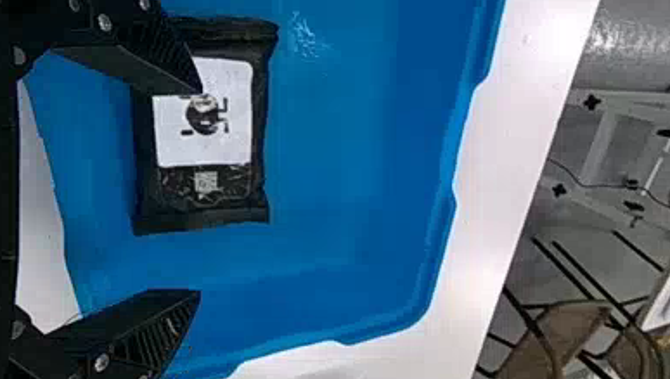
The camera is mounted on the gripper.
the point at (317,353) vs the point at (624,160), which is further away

the point at (624,160)

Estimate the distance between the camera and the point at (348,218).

13.2 inches

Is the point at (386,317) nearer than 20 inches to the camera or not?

yes

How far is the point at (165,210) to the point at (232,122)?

2.8 inches

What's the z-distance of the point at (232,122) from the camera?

9.2 inches

